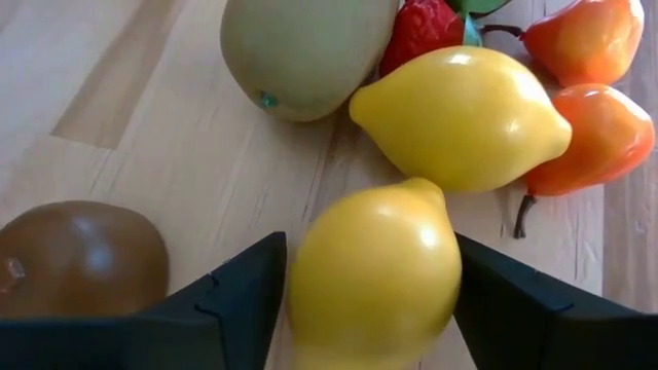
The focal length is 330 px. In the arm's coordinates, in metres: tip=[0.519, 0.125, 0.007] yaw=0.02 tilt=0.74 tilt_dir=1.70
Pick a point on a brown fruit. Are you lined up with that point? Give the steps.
Brown fruit: at (85, 262)
Spot straight below the gripper: (367, 240)
Error right in the image ≈ -0.078 m
Error up in the image ≈ -0.009 m
Image right, in the arm's axes = (cos(yaw), sin(yaw)) = (cos(0.02), sin(0.02)) = (1.000, 0.020)
Image up, in the arm's axes = (-sin(yaw), cos(yaw)) = (-0.020, 1.000)
Move = error right × image right + error up × image up = -0.078 × (1.000, 0.020) + (-0.009) × (-0.020, 1.000) = (-0.078, -0.011) m
Target = tip + move = (0.519, 0.125) + (-0.078, -0.011) = (0.441, 0.114) m
Distance to move = √((-0.078)² + (-0.011)²) = 0.079 m
Lined up (within 0.02 m)? 0.079 ≥ 0.02, so no
